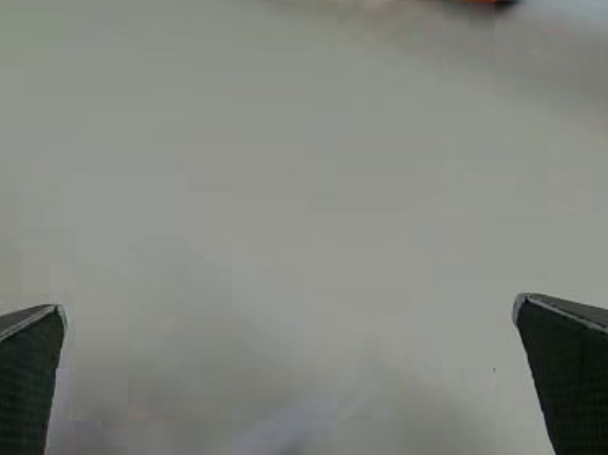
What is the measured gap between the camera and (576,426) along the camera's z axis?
88 mm

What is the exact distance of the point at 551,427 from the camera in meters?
0.095

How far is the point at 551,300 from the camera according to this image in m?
0.099

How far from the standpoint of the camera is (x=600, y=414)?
0.082 metres

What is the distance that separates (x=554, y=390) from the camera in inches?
3.70

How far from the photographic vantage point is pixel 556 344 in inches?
3.70
